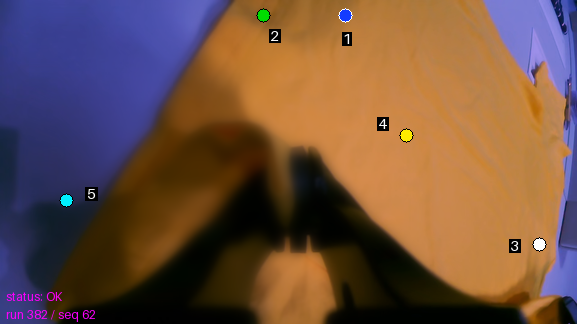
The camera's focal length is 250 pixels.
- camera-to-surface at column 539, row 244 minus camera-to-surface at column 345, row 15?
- 8 inches
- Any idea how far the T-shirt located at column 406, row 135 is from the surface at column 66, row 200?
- 9 inches
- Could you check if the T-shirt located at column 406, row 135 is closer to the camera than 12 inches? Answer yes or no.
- Yes
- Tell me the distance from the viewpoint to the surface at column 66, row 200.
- 4 inches
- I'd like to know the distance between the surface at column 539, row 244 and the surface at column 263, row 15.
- 20 inches
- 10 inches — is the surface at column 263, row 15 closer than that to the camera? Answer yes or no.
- Yes
